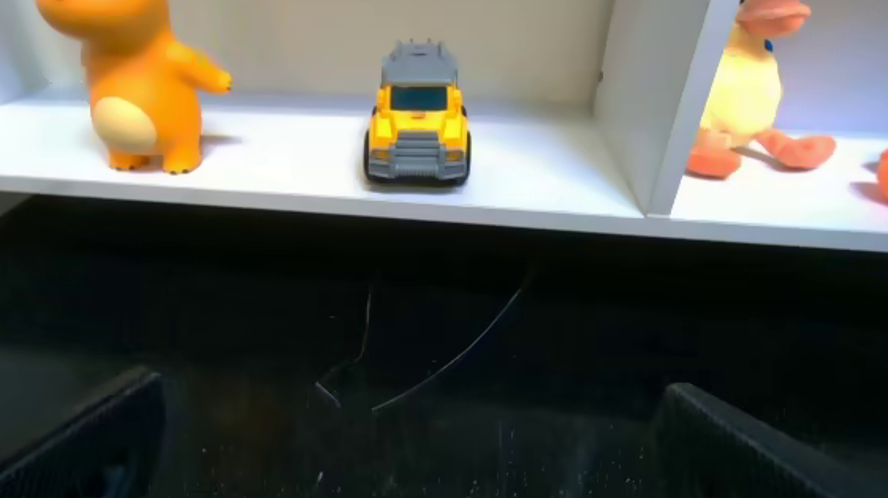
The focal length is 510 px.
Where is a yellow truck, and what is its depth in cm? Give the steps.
Pixel: (418, 108)
Edge pixels: (372, 111), (465, 113)
Apparent span = √((465 - 372)² + (113 - 111)²) = 93 px
Actual span ≈ 5.3 cm
Depth = focal length · actual span / apparent span = 510 · 5.3 / 93 = 29.1 cm
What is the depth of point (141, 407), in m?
0.090
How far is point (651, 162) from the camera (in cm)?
27.8
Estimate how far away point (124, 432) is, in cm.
8.5
